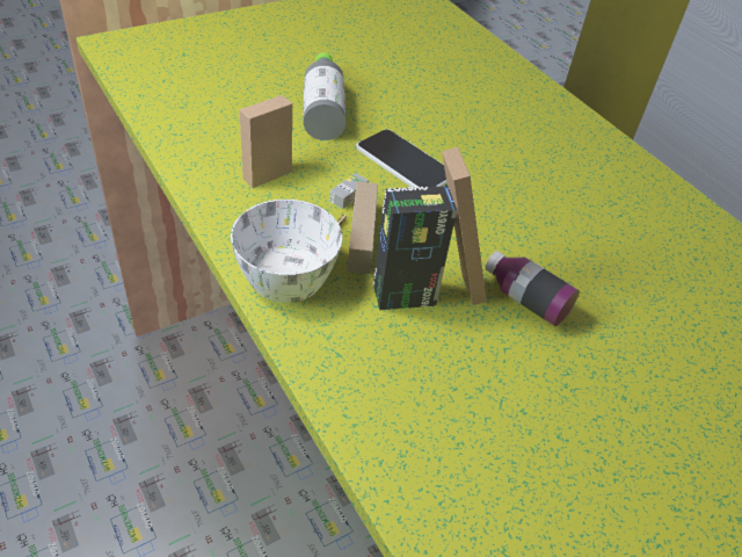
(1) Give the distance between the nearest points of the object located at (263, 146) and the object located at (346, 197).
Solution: 9 cm
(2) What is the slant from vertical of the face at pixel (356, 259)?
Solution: 0°
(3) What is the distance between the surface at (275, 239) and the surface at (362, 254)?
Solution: 12 cm
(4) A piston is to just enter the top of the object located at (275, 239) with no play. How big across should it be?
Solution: 14 cm
